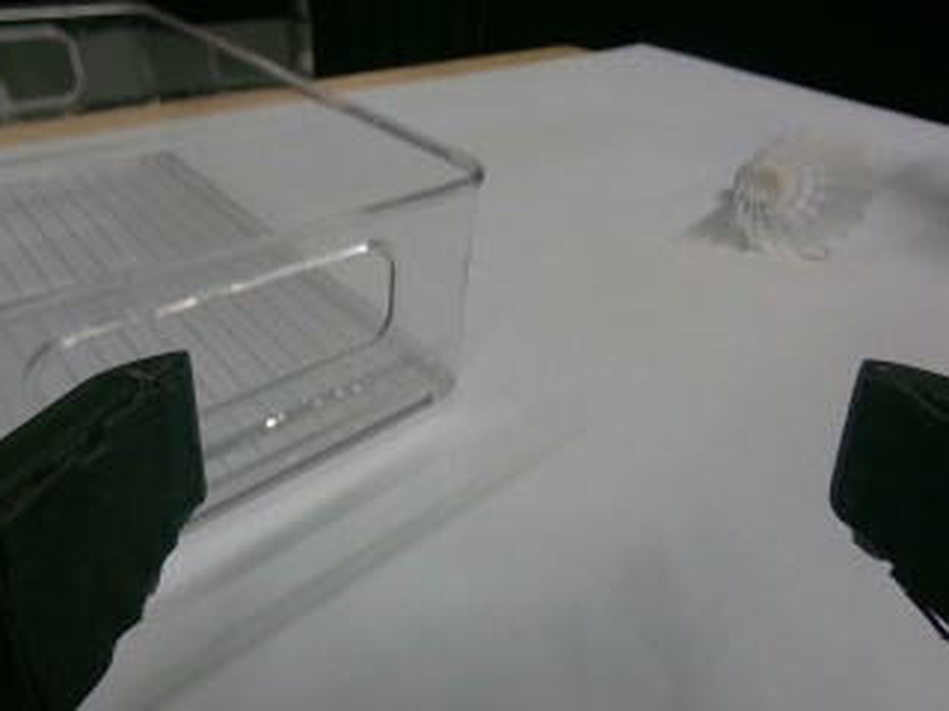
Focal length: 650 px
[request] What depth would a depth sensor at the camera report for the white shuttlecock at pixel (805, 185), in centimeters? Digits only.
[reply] 32.2
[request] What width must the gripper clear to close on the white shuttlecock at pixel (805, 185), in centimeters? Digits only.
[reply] 6.2
